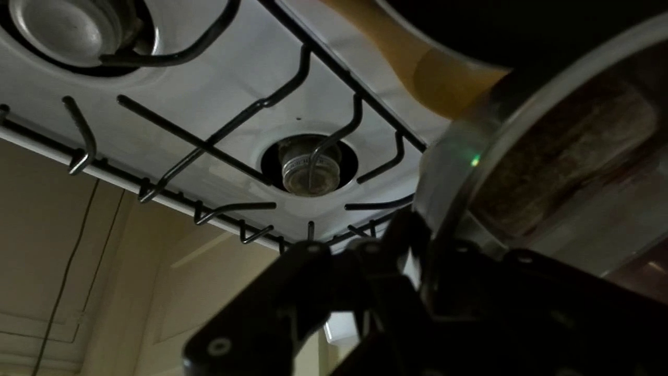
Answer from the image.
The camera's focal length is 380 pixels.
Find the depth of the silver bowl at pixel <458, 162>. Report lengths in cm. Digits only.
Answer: 12
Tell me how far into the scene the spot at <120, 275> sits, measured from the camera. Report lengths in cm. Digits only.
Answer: 139
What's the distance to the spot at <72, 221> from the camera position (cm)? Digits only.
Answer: 139
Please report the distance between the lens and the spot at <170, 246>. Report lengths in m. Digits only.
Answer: 1.50
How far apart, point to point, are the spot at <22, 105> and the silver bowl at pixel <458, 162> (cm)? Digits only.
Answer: 34
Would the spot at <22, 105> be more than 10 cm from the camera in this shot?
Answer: yes
